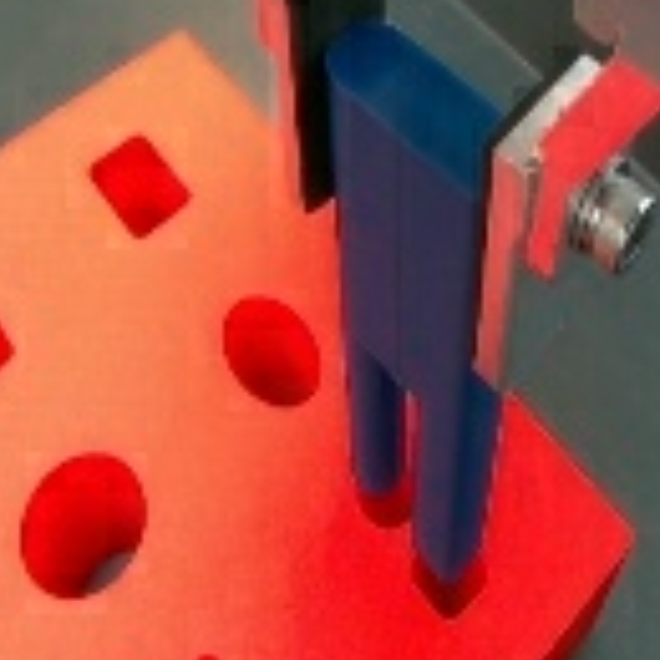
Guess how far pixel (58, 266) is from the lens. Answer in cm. ~27.2 cm
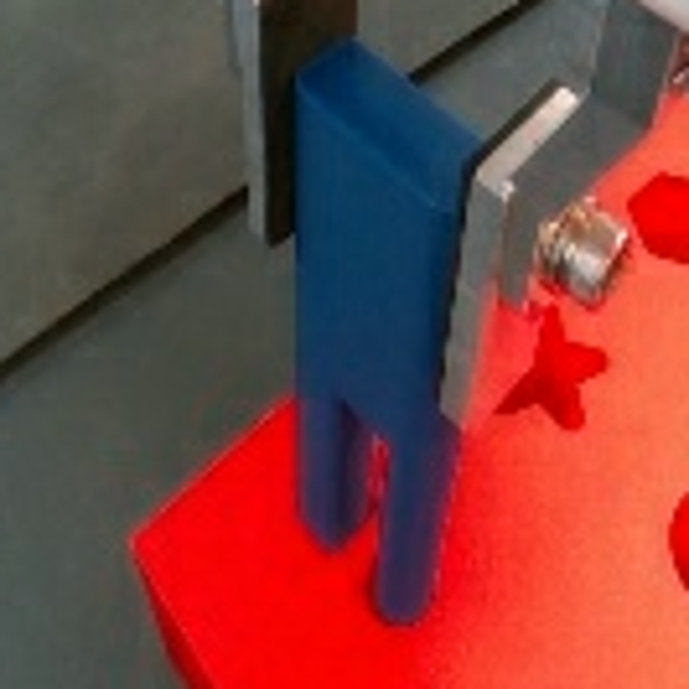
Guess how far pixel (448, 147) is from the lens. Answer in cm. ~13.1 cm
